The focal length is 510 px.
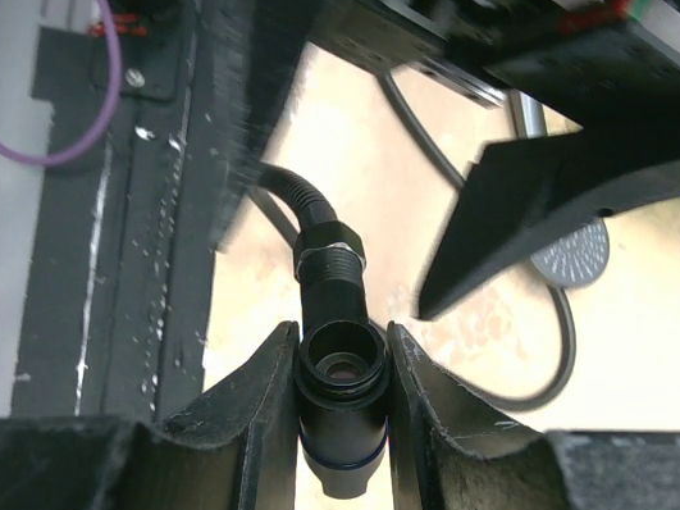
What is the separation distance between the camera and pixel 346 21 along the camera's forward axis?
0.154 meters

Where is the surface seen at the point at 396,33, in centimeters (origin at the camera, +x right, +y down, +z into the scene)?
(1.7, -6.6, 15.2)

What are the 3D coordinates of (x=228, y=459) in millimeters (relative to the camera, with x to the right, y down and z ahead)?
(-12, 22, 53)

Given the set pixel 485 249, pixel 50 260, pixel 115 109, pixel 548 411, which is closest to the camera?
pixel 485 249

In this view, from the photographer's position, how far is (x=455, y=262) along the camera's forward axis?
0.194m

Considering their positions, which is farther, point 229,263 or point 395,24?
point 229,263

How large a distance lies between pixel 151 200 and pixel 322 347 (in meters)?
0.377

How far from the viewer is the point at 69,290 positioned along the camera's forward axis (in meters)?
0.428

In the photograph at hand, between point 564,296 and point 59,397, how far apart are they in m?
0.510

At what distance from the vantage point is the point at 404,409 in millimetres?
90

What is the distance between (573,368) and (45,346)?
1.740ft

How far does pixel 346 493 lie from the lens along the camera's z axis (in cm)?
14.0

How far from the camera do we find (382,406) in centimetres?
11.9

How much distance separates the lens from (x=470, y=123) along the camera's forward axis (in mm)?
555

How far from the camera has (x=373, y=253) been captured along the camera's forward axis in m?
0.510

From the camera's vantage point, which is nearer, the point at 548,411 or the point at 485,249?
the point at 485,249

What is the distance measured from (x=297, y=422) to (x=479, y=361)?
44.6 centimetres

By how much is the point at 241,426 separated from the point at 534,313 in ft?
1.751

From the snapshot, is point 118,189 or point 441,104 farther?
point 441,104

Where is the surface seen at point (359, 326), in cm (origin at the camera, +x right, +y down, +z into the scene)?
(0.5, 1.8, 12.4)

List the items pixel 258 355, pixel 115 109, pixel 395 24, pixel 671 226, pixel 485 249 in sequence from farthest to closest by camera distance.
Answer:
1. pixel 671 226
2. pixel 115 109
3. pixel 485 249
4. pixel 395 24
5. pixel 258 355

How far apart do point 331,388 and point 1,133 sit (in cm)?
44.3

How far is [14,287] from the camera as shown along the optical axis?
0.417 metres
